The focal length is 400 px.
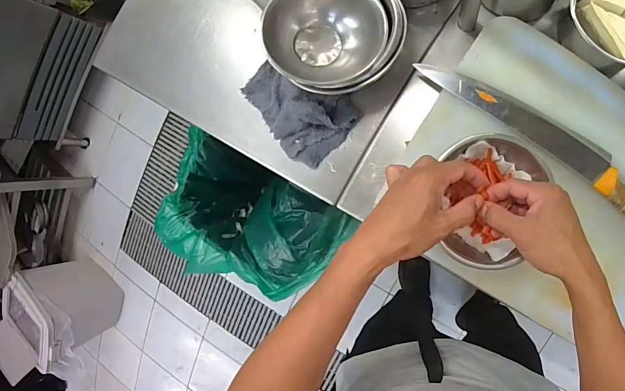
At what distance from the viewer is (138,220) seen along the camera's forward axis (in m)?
1.793

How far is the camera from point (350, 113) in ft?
1.795

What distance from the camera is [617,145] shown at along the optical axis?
404 mm

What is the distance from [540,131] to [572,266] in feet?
0.690

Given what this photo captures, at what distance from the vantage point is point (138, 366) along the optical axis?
5.993 ft

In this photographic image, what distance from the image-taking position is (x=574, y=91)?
0.423m

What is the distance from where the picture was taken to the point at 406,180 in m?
0.367

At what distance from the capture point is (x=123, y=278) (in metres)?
1.821

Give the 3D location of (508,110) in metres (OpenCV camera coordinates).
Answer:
(0.240, -0.116, 0.454)

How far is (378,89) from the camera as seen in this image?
0.577 meters

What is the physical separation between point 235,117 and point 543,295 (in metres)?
0.530

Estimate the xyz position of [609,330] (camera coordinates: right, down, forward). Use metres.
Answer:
(0.264, 0.118, 0.270)

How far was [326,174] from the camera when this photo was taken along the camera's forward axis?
1.873ft

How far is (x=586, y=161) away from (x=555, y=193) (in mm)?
158

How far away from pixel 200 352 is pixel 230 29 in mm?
1489

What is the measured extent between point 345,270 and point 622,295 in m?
0.389

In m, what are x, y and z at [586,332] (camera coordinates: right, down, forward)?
(0.251, 0.125, 0.289)
